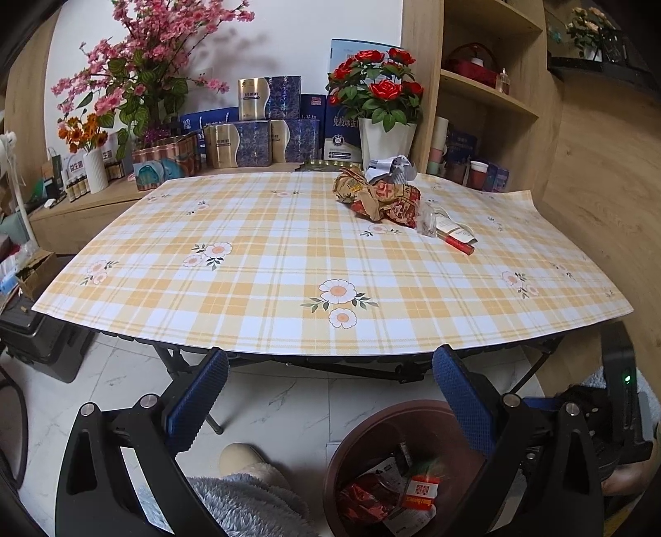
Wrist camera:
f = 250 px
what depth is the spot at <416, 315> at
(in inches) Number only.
9.7
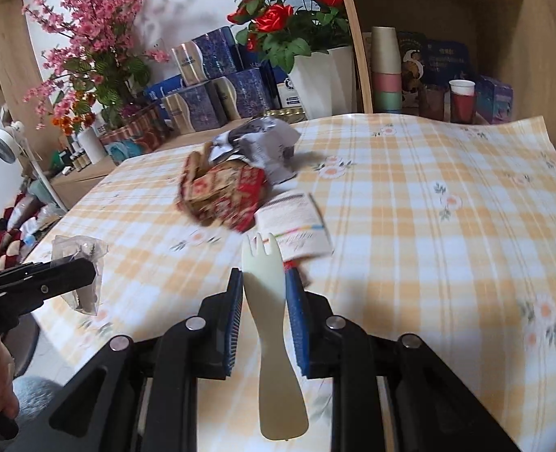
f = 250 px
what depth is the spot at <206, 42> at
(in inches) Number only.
23.7
